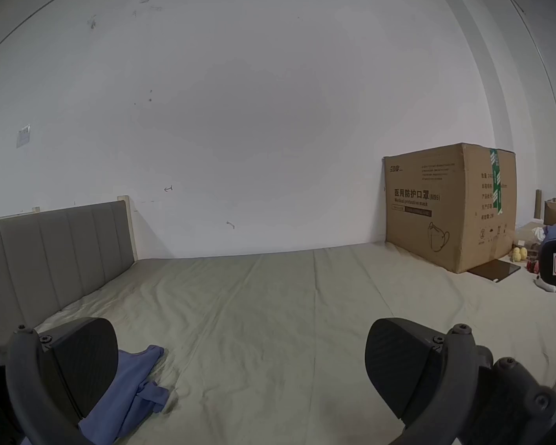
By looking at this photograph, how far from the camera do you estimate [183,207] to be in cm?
114.3

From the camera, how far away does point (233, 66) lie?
1.041 meters

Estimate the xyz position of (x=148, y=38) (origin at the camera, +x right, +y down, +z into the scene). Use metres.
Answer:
(-0.784, -1.194, 0.927)

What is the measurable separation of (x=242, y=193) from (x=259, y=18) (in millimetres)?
1127

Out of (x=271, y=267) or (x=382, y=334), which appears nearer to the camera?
(x=382, y=334)

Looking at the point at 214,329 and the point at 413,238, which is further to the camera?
the point at 413,238

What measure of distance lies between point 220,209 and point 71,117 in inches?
49.51

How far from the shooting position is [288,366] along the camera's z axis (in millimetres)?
401

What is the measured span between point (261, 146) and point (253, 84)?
0.366 meters

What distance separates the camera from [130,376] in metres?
0.297

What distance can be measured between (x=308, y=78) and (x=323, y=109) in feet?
0.673

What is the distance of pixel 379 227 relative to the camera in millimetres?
1295

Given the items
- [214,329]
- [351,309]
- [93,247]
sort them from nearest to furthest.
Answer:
[214,329] < [351,309] < [93,247]

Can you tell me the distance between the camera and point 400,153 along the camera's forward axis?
123.0 cm

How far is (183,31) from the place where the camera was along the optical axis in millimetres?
955

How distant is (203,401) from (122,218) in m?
1.047

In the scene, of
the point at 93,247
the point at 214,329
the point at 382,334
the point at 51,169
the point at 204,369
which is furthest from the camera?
the point at 51,169

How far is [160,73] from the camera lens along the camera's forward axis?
99.2cm

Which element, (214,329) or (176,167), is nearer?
(214,329)

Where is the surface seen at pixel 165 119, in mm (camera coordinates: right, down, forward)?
(-619, -584, 1048)

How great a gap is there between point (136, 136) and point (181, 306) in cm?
100.5

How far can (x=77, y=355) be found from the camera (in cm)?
4.6

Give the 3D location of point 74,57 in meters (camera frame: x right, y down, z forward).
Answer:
(-1.461, -1.242, 0.836)
